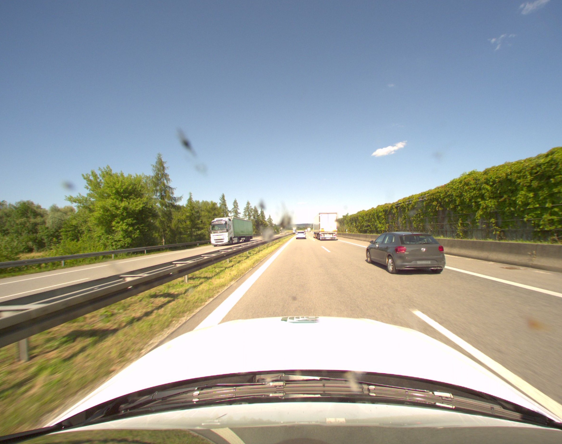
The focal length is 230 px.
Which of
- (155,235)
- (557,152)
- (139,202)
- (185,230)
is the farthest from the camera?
(185,230)

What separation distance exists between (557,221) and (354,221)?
3385cm

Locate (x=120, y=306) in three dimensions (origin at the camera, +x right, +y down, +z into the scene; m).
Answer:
(-3.14, 1.66, 4.77)

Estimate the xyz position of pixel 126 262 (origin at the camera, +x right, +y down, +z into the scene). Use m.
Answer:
(-10.92, 2.84, 17.22)

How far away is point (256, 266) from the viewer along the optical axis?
9.98 meters

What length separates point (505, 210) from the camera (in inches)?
428

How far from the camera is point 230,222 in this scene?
33395mm

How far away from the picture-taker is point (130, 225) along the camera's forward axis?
24.1m

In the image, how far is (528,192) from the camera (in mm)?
9682

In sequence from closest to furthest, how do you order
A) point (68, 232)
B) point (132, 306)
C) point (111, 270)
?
point (132, 306)
point (111, 270)
point (68, 232)

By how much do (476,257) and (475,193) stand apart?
4.25 meters

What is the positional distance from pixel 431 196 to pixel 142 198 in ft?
87.2

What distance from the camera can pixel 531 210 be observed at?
380 inches

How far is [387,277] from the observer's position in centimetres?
693

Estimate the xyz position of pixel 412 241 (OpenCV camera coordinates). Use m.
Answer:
(3.88, 0.58, 6.56)

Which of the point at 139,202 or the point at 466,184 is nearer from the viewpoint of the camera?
the point at 466,184

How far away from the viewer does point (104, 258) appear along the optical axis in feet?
70.8

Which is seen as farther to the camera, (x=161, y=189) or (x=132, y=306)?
(x=161, y=189)

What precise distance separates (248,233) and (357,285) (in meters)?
38.4

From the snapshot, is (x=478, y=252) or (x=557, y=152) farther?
(x=478, y=252)

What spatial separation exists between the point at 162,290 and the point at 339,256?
9.39 meters

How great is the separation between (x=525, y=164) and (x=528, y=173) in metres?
0.42

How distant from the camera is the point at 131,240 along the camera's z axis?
25.0 m
